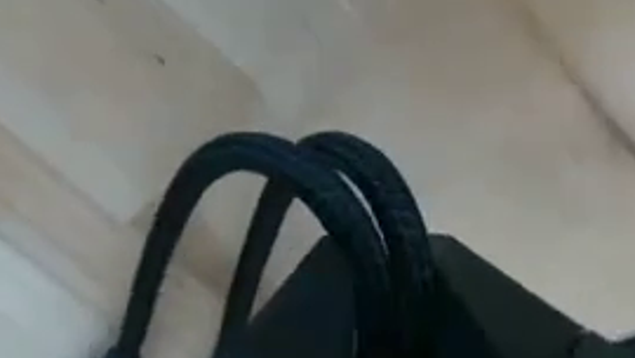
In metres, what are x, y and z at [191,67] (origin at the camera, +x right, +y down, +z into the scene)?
(-0.022, -0.020, 0.135)

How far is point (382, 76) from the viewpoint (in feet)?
0.420

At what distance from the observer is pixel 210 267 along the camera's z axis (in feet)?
0.521

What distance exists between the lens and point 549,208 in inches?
5.30

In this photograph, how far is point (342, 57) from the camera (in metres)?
0.128

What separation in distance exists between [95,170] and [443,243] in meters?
0.076

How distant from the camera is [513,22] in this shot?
118mm

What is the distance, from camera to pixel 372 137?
13.5 centimetres

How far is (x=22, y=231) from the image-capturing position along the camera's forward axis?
0.165 m

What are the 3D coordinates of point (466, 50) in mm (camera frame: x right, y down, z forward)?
(24, -21, 123)

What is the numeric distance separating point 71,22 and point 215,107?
2.9 centimetres

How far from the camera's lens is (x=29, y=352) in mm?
185

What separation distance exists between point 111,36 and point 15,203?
4.8cm

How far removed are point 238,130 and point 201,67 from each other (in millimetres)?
13

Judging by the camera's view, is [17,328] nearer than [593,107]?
No

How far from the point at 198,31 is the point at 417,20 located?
0.123ft

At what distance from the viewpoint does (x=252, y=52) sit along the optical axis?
131 mm

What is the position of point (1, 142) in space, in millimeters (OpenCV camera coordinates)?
(-63, -7, 153)

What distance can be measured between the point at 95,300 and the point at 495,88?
0.100 metres

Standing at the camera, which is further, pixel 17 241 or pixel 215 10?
pixel 17 241
